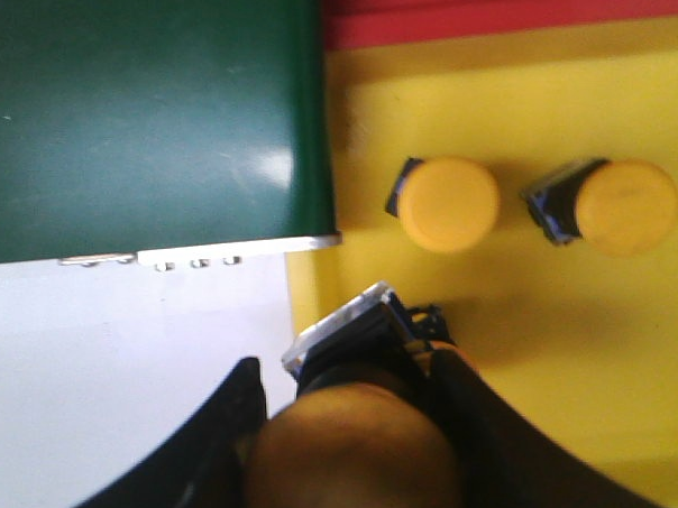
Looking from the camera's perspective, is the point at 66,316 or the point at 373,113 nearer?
the point at 373,113

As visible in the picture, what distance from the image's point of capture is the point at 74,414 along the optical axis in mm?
307

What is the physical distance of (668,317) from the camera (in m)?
0.287

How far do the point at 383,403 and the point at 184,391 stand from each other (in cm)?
23.8

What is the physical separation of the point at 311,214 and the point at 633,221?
12.3 cm

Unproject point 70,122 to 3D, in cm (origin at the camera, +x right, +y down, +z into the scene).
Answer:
(-10.5, -5.1, 21.8)

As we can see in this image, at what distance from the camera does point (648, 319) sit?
28.8cm

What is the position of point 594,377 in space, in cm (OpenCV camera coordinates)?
(13.4, 6.5, 29.3)

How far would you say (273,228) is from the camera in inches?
8.69

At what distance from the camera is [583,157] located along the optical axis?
0.279 metres

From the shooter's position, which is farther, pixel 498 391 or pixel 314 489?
pixel 498 391

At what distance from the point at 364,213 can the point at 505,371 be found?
0.112 meters

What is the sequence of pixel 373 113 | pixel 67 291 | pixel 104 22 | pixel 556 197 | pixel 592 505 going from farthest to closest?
pixel 67 291 → pixel 373 113 → pixel 556 197 → pixel 104 22 → pixel 592 505

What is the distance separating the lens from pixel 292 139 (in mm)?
216

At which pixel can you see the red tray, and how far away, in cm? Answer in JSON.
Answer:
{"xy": [492, 14], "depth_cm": 24.4}

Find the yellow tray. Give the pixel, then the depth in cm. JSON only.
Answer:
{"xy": [513, 329], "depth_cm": 29.1}

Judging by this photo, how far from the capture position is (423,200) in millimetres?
208

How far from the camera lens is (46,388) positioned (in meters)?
0.306

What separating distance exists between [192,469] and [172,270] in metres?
0.233
